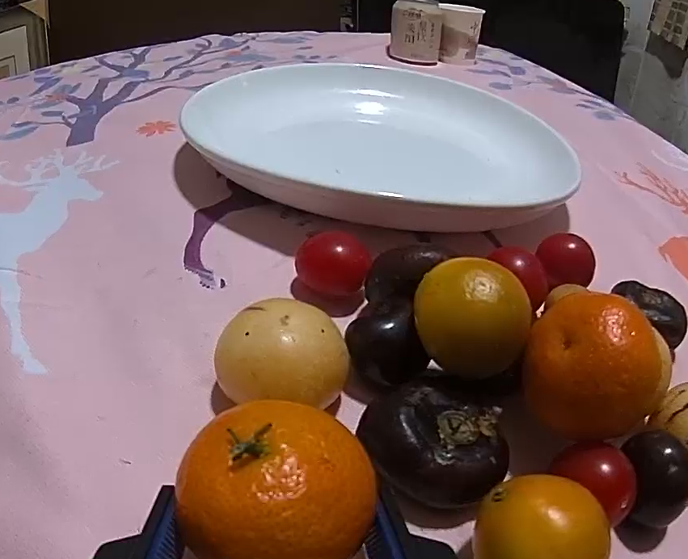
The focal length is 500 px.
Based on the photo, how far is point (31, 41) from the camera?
1068 mm

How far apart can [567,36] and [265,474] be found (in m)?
1.82

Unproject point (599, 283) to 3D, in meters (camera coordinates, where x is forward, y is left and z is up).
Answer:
(0.249, -0.140, 0.004)

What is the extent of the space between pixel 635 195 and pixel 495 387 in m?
0.28

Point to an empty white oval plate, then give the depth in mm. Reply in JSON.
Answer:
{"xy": [377, 212], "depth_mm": 223}

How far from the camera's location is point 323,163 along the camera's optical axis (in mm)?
304

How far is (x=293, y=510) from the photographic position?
0.09 m

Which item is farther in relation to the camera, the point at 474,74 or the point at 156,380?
the point at 474,74

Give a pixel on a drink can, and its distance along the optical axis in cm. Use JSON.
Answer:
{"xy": [415, 32], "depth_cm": 59.0}

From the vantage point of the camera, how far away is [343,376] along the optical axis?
0.16 m

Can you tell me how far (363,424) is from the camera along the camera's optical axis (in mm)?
142

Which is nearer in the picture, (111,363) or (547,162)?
(111,363)

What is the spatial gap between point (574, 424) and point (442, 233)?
5.63 inches

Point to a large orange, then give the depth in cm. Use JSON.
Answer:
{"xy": [591, 367], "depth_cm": 12.8}

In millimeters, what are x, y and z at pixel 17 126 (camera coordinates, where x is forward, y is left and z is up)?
(388, 300, 164)

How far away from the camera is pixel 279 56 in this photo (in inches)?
22.86

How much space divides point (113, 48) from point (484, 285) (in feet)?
4.68

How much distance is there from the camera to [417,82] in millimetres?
411

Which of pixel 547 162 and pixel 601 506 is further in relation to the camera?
pixel 547 162

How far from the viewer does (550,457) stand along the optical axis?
6.10 inches

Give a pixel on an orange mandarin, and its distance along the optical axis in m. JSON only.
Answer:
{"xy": [276, 491], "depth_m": 0.089}

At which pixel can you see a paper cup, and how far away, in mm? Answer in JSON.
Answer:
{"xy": [463, 32], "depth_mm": 612}
